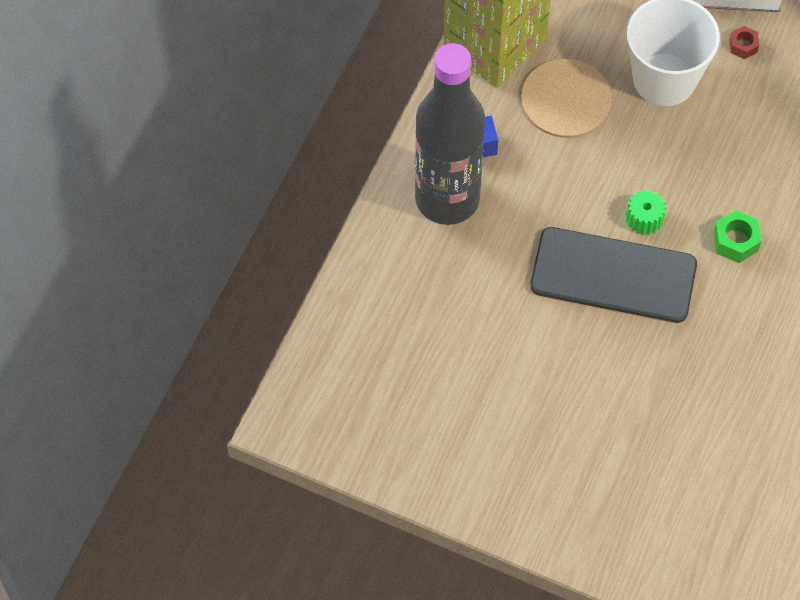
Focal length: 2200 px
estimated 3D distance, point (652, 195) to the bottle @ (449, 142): 0.22m
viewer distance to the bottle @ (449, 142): 1.89m
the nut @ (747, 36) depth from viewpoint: 2.10m
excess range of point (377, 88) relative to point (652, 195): 1.14m
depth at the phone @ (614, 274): 1.98m
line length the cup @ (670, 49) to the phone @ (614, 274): 0.25m
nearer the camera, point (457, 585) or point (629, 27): point (629, 27)
